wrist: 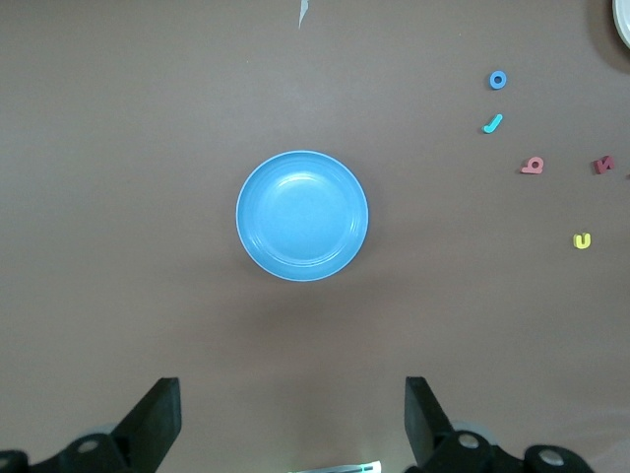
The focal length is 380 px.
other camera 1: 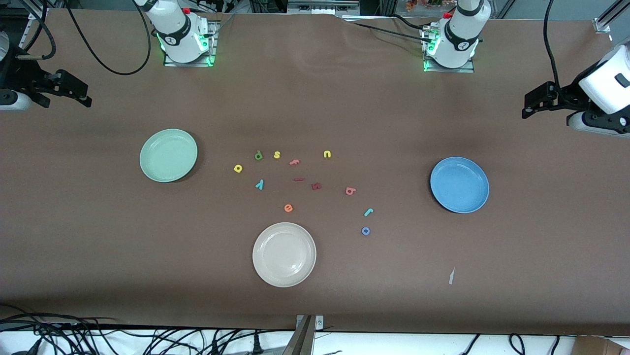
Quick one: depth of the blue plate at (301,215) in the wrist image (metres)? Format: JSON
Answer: {"answer_m": 0.59}
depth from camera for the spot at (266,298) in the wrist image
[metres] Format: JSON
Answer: {"answer_m": 0.62}
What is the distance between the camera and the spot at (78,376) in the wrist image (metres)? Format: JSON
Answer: {"answer_m": 0.64}
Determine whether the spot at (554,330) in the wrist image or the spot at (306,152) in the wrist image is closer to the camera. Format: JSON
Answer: {"answer": "spot at (306,152) in the wrist image"}
